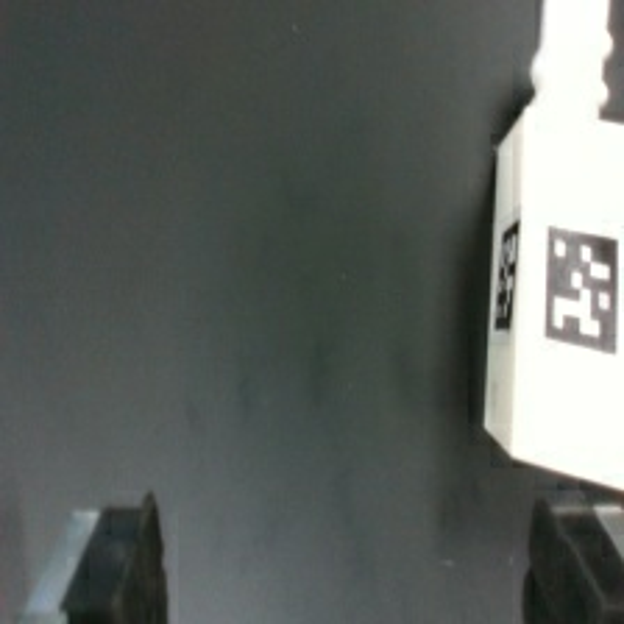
Query: Can you tell if the point at <324, 115> is closer to the camera than the point at <603, 157>?
A) No
B) Yes
Result: A
Query: the point at <580, 65> further from lens than the white tagged leg located at <566, 279>
A) Yes
B) No
Result: A
Query: What's the straight distance from the white tagged leg located at <566, 279> over to the point at <324, 115>?
A) 15.3 centimeters
B) 9.9 centimeters
C) 6.4 centimeters
D) 23.7 centimeters
Result: B
Query: Tell me the distance from the viewpoint to the point at <435, 263>.
A) 27.5 centimeters
B) 17.0 centimeters
Result: B
Query: Depth estimate for the point at <115, 221>, please.
A) 9.3 centimeters
B) 18.9 centimeters
Result: B
